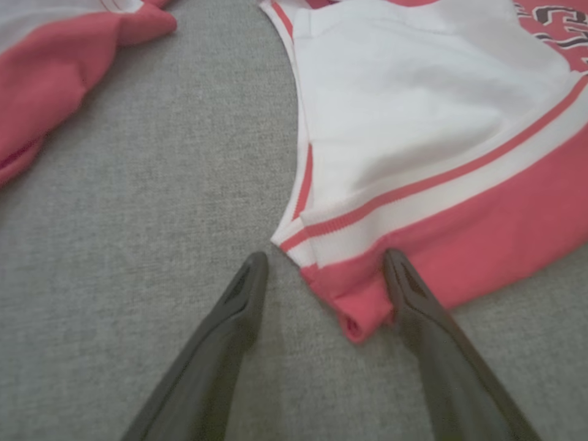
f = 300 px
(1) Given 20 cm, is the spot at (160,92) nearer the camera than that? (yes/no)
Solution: yes
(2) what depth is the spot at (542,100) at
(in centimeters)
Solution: approx. 10.5 cm
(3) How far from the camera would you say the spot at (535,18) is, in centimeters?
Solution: approx. 16.5 cm
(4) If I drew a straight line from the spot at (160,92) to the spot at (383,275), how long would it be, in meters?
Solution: approx. 0.121 m
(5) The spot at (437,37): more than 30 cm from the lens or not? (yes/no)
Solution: no
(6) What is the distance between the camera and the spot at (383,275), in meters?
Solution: approx. 0.092 m
